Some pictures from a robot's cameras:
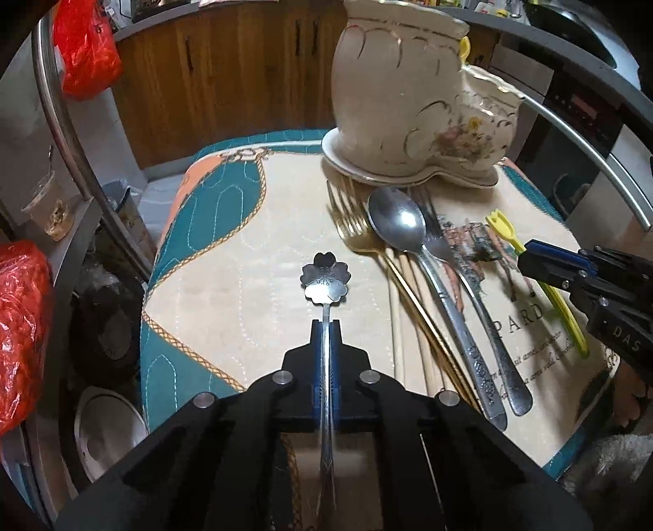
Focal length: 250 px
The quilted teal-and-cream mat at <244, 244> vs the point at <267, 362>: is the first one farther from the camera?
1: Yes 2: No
1

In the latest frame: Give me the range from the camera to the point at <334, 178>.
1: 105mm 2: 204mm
2

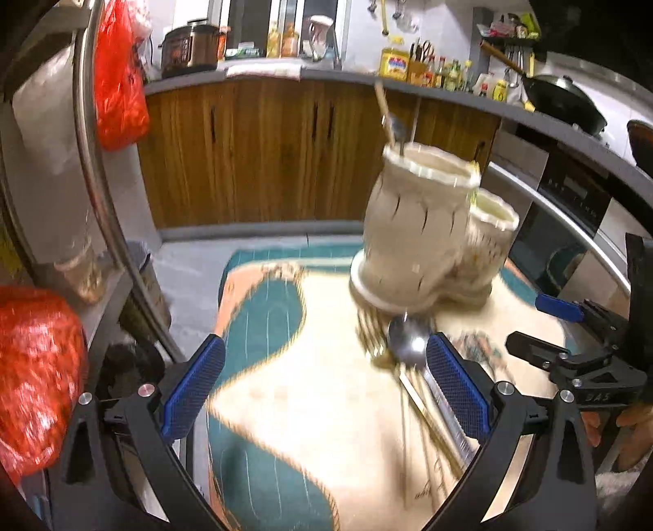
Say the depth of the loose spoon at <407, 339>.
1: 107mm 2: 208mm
2

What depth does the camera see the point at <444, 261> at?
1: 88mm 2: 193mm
2

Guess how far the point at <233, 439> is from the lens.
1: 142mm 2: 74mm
1

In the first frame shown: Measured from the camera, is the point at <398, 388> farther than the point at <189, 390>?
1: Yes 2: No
2

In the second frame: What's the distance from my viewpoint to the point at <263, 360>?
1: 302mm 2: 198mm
2

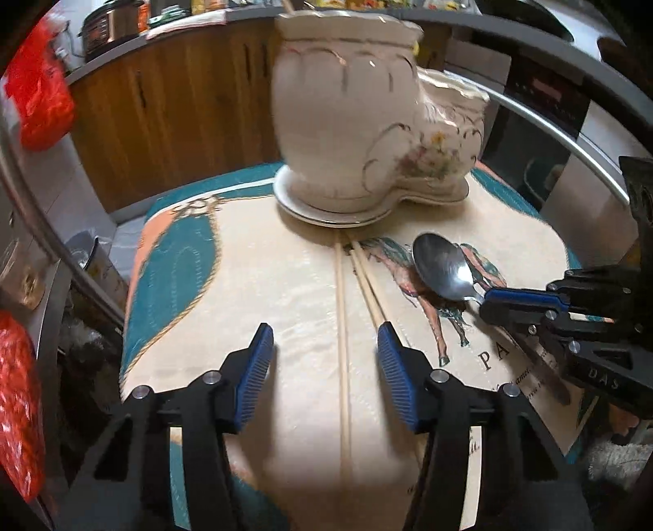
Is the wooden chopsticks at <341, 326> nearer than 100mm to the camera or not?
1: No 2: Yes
1

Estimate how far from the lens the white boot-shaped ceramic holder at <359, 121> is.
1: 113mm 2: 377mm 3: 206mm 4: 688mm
1

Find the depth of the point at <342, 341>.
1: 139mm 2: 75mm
1

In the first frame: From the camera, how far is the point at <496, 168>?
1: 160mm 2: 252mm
2

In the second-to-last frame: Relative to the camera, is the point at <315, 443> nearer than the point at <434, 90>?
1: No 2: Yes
2

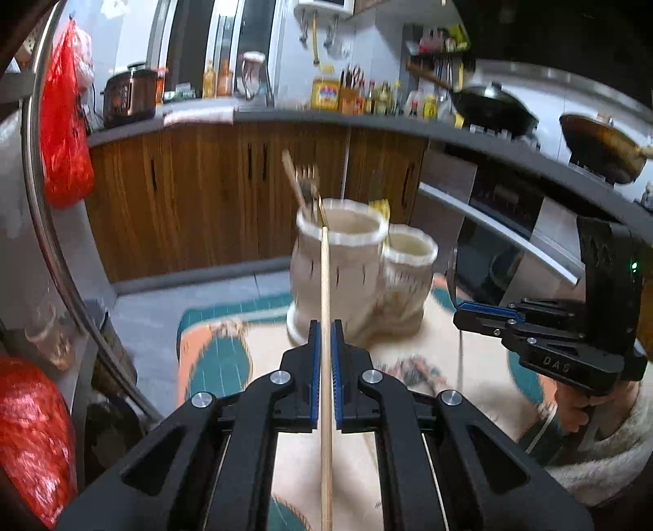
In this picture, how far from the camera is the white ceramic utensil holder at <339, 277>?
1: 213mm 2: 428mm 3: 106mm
1

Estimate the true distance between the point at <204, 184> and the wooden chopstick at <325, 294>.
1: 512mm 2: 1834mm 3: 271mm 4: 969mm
4

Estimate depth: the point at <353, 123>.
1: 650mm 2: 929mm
2

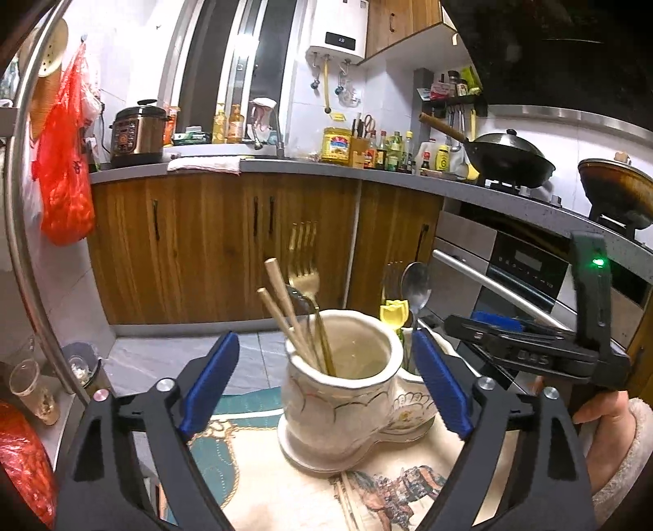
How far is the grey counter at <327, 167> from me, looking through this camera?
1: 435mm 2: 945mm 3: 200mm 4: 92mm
2

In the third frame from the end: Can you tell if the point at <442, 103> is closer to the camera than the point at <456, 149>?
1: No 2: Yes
2

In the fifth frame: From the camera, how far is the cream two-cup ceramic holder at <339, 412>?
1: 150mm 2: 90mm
1

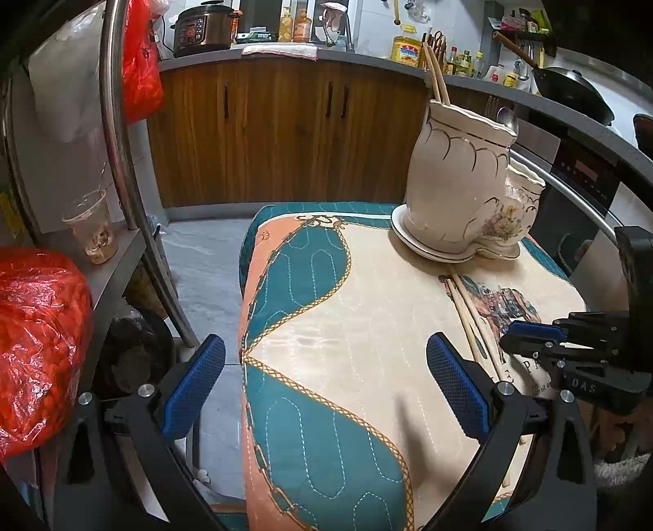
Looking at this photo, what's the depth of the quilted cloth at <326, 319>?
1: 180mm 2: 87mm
1

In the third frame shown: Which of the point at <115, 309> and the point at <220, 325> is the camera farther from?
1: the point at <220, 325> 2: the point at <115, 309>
2

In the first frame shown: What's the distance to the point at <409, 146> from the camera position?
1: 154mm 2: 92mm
1

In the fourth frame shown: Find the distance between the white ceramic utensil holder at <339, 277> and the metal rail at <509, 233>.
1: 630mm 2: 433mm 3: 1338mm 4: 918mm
2

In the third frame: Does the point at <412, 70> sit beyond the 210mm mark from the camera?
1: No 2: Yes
1

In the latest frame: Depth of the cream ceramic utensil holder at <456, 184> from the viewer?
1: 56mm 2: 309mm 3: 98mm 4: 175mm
4

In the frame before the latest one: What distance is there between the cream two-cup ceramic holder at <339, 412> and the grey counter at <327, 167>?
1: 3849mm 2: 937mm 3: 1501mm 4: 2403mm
2

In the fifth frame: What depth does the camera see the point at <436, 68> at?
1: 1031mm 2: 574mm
1

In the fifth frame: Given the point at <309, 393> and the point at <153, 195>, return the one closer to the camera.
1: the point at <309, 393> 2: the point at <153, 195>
1

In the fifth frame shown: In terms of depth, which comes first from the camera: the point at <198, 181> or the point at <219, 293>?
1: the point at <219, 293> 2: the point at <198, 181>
2

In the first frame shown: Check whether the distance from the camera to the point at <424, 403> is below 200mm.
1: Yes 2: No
1

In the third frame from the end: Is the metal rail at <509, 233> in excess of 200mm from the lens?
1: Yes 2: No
1

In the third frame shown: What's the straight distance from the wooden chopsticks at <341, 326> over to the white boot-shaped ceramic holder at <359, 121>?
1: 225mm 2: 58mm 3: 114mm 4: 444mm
3

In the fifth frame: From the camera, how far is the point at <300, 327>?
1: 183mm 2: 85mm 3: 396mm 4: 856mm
1

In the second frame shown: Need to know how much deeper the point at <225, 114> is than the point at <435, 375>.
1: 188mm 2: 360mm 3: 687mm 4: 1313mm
3

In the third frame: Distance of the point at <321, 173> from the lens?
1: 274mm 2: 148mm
2

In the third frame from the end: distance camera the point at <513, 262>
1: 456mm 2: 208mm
1

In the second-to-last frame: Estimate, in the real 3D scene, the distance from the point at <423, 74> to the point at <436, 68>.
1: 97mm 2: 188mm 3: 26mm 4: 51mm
1

